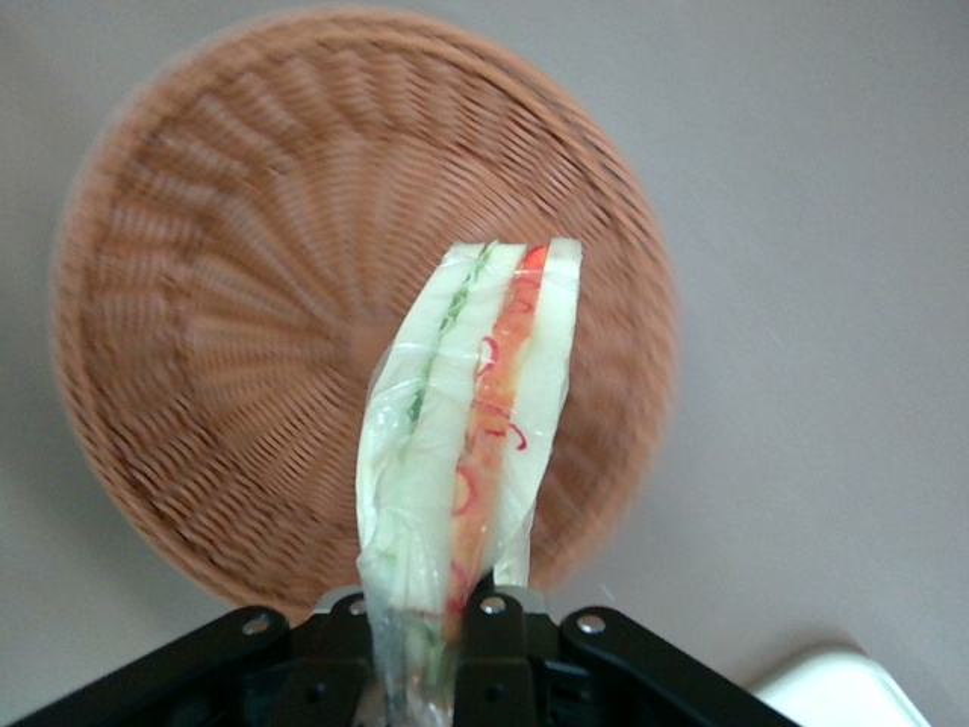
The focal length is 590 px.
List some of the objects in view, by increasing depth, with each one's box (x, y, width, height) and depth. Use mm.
brown wicker basket: [55, 11, 619, 608], 310 mm
white plastic object: [754, 650, 176, 77], 339 mm

